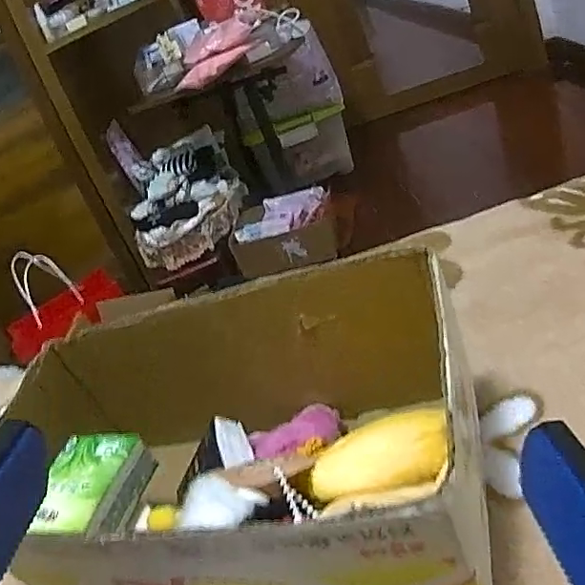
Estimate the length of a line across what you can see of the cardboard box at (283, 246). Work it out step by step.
Actual size ≈ 24.3 cm
Endpoints: (234, 260), (336, 231)
Size in the image = √((336 - 234)² + (260 - 231)²) = 106 px
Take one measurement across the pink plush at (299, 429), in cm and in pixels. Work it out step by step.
Actual size ≈ 5.1 cm
Endpoints: (251, 441), (340, 420)
Size in the image = √((340 - 251)² + (441 - 420)²) = 91 px
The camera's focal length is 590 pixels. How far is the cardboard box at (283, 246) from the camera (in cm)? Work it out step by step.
Depth = focal length × actual size / size in the image = 590 × 24.3 / 106 = 135.3 cm
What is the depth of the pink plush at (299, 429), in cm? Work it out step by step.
Depth = focal length × actual size / size in the image = 590 × 5.1 / 91 = 33.1 cm
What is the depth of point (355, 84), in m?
1.97
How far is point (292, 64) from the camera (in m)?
1.49
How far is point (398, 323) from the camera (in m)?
0.30
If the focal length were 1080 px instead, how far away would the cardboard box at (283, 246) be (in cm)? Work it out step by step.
Depth = focal length × actual size / size in the image = 1080 × 24.3 / 106 = 247.6 cm
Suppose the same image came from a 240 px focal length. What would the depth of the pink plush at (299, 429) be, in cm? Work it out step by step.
Depth = focal length × actual size / size in the image = 240 × 5.1 / 91 = 13.5 cm
